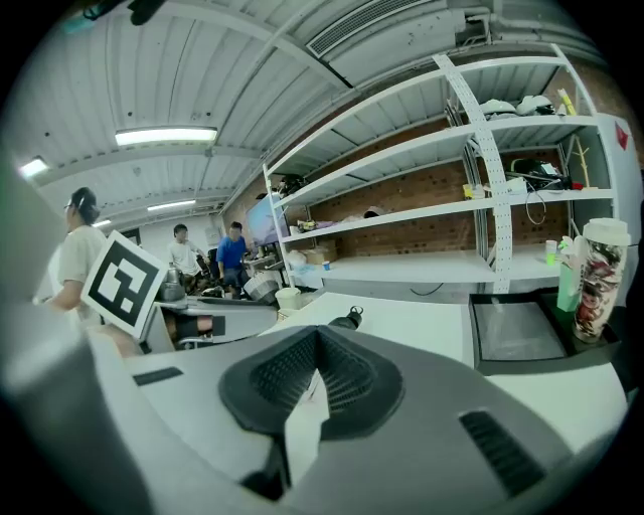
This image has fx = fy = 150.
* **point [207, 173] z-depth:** 268 centimeters
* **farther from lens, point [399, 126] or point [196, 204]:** point [196, 204]
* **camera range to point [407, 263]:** 121 centimeters
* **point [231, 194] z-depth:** 379 centimeters
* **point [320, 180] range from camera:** 119 centimeters
